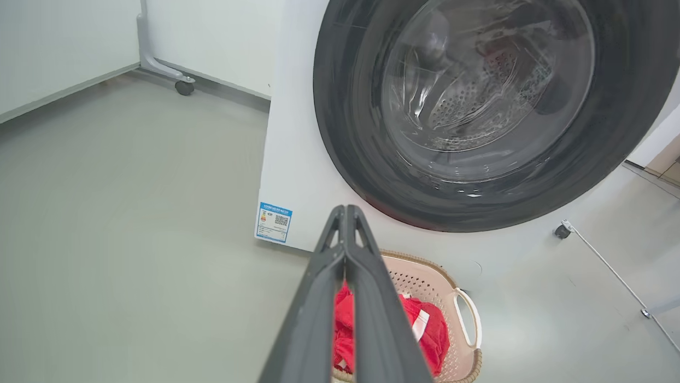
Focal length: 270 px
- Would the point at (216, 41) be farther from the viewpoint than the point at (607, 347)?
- Yep.
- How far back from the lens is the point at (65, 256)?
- Roughly 19.7 inches.
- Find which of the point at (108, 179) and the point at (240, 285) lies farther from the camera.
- The point at (108, 179).
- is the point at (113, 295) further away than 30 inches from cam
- Nope.
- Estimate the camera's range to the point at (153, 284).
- Roughly 20.2 inches.
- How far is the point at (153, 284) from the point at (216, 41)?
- Roughly 38.1 inches.
